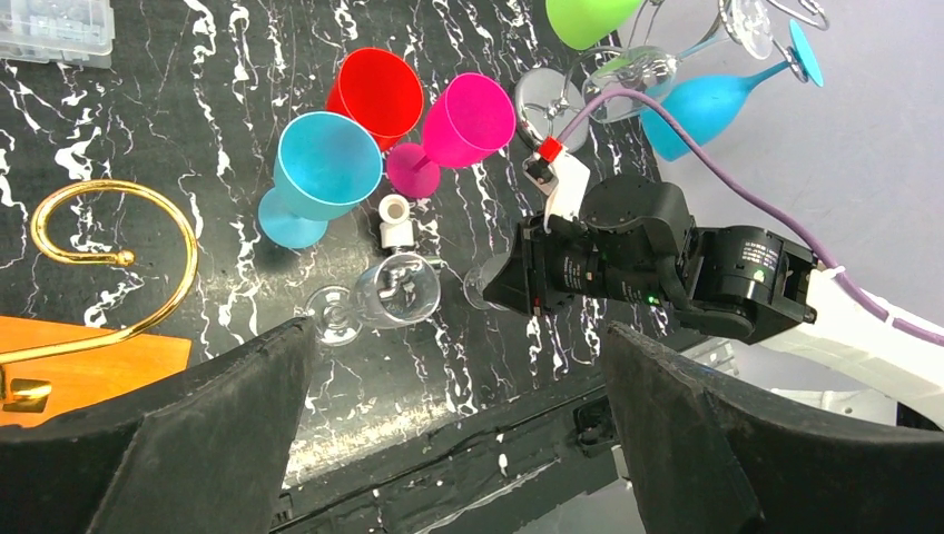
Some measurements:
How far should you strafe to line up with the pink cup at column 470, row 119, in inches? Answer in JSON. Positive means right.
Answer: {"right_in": 0.4}
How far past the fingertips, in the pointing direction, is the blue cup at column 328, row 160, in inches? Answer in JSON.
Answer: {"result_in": 11.2}
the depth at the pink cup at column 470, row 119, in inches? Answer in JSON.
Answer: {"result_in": 20.9}
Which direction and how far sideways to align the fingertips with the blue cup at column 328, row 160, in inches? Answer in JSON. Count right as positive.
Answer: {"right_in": -4.9}
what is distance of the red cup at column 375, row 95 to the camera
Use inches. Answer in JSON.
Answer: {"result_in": 18.7}
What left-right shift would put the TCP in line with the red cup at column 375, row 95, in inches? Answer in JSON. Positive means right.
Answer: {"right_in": -3.3}
